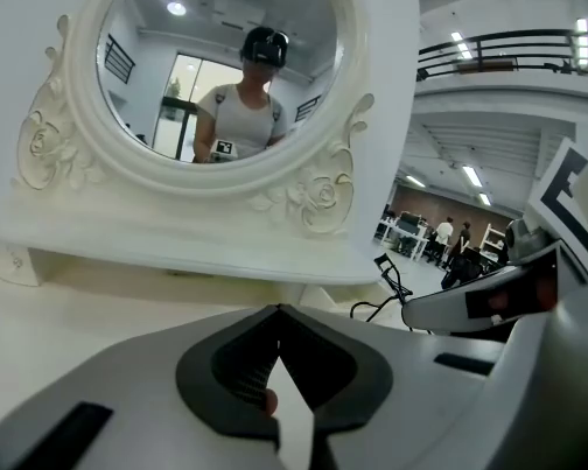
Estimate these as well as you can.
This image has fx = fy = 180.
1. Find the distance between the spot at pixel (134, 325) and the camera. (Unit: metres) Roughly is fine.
roughly 0.15 m
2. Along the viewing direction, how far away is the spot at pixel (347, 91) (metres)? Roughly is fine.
roughly 0.26 m
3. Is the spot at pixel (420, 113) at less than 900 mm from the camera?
no
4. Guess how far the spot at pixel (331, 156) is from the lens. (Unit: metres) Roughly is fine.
roughly 0.31 m
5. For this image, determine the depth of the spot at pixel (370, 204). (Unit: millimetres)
roughly 449 mm
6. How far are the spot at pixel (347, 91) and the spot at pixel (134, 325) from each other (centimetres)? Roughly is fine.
roughly 48 cm
